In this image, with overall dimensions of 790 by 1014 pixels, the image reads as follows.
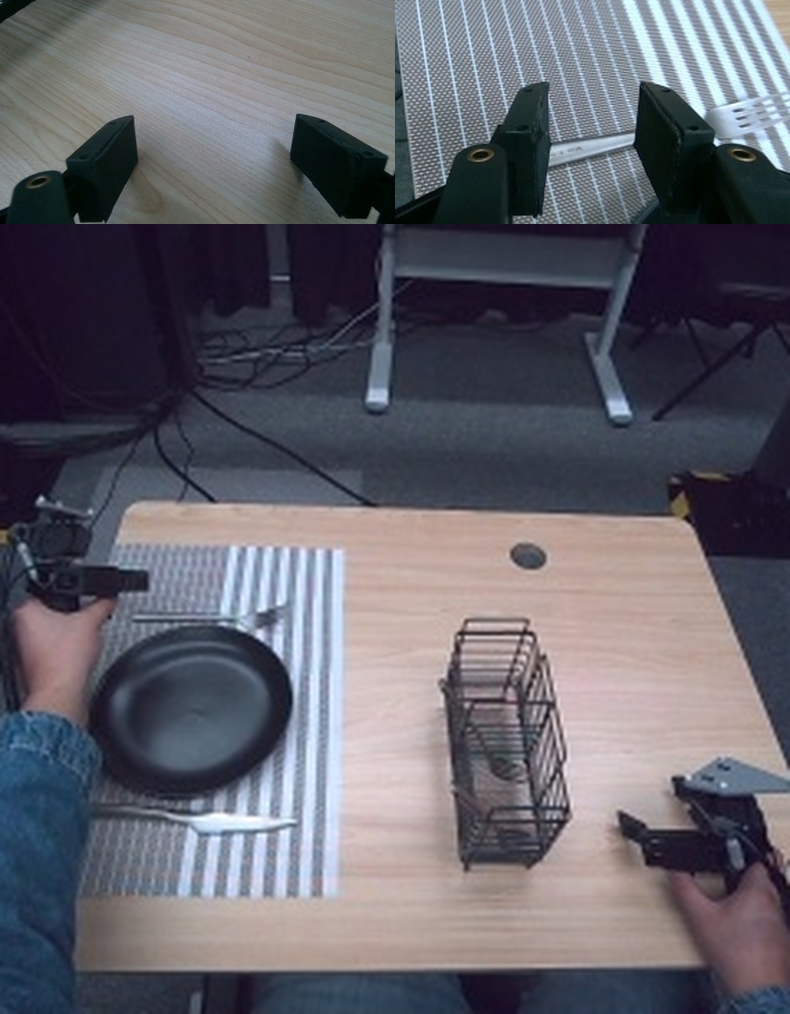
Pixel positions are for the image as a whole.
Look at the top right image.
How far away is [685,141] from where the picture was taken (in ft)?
0.260

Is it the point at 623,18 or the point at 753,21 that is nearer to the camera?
the point at 623,18

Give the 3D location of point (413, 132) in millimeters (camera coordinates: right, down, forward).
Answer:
(-92, 10, 148)

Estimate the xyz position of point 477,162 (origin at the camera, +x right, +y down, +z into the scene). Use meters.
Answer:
(-0.028, 0.012, 0.070)

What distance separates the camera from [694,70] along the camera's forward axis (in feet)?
0.747

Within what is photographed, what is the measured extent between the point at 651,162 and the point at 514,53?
0.121 m

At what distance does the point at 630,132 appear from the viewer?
18.7 cm

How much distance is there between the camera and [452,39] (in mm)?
174

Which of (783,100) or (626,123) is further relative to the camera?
(783,100)

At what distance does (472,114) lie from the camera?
161mm

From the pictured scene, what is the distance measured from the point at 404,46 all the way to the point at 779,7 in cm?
32.0

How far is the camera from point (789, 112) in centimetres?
24.4

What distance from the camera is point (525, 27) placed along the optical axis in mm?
193

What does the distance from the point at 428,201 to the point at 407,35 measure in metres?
0.135

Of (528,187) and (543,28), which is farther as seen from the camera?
(543,28)

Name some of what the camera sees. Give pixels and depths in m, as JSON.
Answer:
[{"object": "tines", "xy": [760, 111], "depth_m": 0.233}, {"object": "handle", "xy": [587, 148], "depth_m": 0.172}]

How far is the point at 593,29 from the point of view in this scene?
0.211 meters

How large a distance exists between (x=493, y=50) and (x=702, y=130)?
5.53 inches
